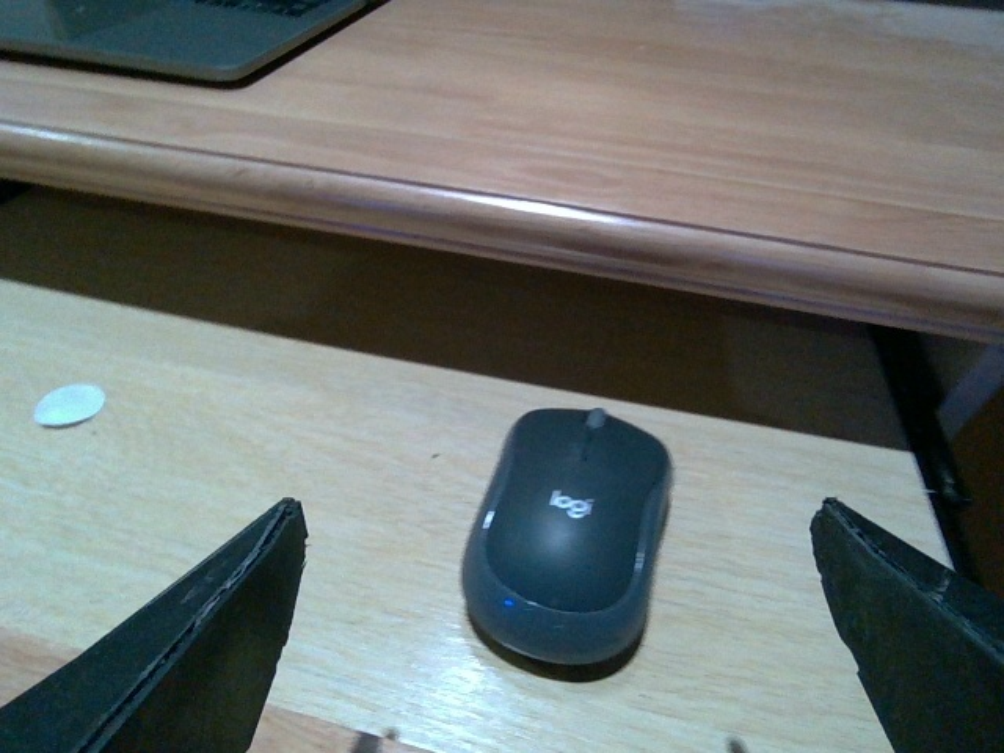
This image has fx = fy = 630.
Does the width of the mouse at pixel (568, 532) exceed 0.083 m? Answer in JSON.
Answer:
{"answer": false}
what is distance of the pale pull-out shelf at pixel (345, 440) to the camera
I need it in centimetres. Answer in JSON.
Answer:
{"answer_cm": 24.2}
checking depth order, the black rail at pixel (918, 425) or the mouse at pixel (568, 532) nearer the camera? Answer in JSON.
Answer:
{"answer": "mouse"}
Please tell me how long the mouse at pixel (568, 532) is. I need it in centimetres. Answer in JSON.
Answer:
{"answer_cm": 8.4}
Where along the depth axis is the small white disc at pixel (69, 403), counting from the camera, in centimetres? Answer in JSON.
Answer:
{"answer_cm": 24.9}
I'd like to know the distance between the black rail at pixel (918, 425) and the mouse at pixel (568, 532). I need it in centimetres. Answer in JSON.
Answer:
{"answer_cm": 17.1}
